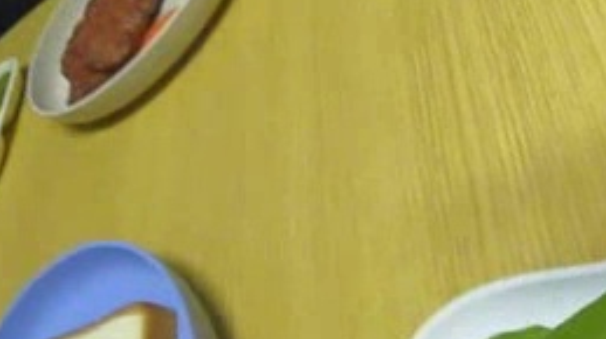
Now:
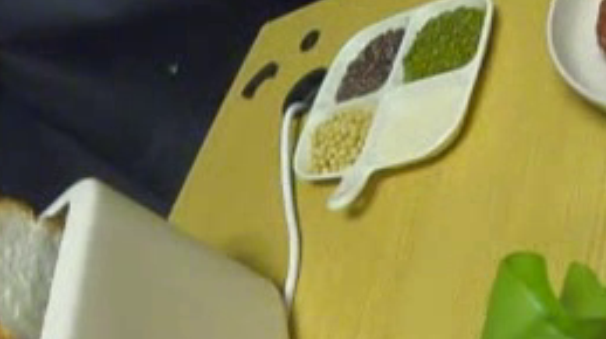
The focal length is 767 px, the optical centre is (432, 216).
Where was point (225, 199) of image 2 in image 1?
out of view
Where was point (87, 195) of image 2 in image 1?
out of view
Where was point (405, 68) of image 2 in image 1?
out of view
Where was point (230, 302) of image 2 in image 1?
out of view
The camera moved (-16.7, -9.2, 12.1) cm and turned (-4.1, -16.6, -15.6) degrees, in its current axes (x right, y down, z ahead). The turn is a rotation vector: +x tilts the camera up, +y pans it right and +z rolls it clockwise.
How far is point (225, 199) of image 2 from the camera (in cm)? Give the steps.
Same point in image 1: out of view, so can't triangulate
Depth by eye ≈ 62.2 cm
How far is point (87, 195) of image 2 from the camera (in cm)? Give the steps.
Same point in image 1: out of view, so can't triangulate
Depth by eye ≈ 37.8 cm
